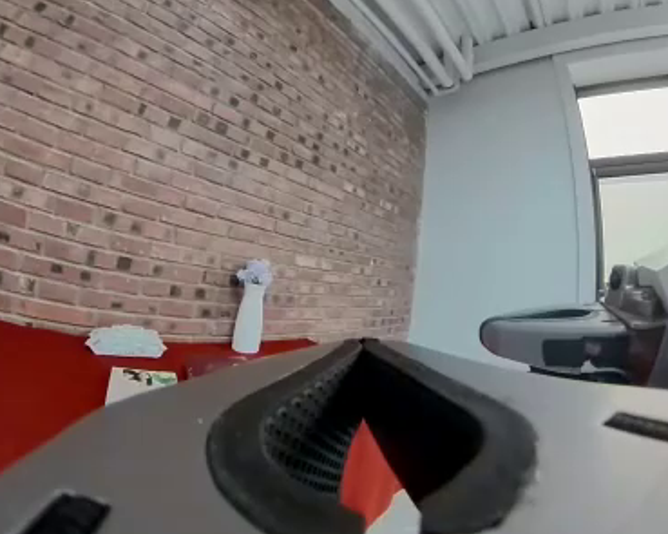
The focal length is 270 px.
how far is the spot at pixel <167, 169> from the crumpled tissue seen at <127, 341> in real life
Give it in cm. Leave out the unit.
51.6
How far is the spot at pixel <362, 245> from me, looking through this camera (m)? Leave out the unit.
1.470
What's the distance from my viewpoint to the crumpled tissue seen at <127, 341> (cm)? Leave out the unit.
63.1
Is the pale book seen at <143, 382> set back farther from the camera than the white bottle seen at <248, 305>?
no
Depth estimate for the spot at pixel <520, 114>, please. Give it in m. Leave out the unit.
1.411
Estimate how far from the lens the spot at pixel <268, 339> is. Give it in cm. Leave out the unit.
111.6
